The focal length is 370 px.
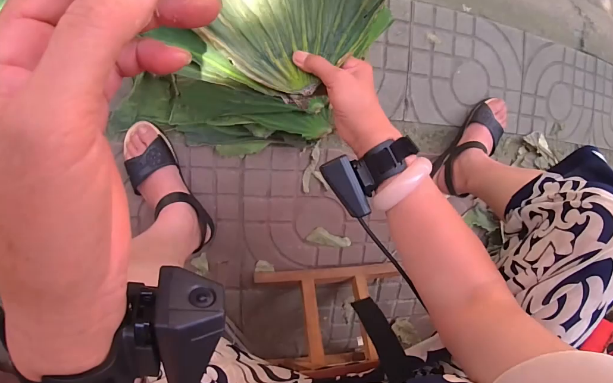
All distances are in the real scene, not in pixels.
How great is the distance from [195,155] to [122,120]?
0.481 ft

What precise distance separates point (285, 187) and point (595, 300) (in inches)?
21.18

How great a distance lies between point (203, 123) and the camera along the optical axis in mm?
601

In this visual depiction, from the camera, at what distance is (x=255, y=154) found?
650mm

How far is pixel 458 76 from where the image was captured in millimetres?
671

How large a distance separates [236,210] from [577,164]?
0.559 m

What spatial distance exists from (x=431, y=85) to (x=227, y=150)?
40.7 centimetres

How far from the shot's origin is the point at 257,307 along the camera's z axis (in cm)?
73.6

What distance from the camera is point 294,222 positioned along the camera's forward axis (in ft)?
2.280

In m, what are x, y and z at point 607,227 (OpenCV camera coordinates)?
(0.274, 0.035, 0.248)

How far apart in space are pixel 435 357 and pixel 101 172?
1.367 ft

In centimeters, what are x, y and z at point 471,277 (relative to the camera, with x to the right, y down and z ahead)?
(15.9, 8.5, 32.2)

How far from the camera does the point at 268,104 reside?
1.893 feet

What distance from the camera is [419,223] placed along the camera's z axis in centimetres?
34.6

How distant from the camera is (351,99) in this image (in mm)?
370

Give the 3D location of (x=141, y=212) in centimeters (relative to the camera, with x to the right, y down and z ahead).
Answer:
(-30.7, 4.1, 62.9)

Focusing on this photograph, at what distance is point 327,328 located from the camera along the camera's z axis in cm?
78.4
